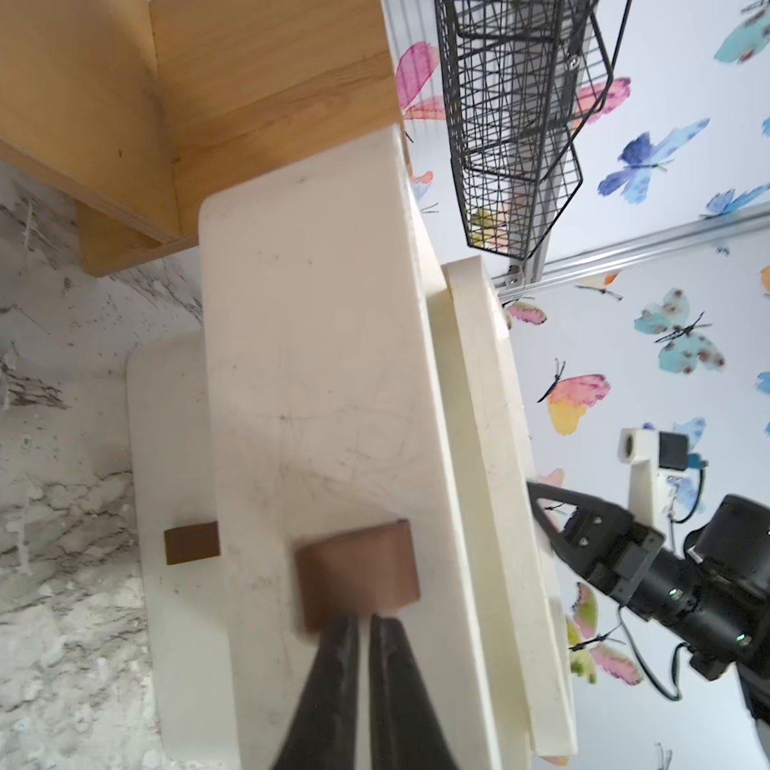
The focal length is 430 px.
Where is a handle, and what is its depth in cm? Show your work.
Position in the image: (358, 575)
Endpoints: (298, 590), (416, 562)
Size in pixels = √((416 − 298)² + (590 − 562)²) = 121 px
Real size ≈ 2.8 cm
Distance = focal length × real size / size in pixels = 430 × 2.8 / 121 = 10.0 cm
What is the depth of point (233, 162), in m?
0.261
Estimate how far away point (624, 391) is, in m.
0.730
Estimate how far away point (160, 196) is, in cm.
25.5
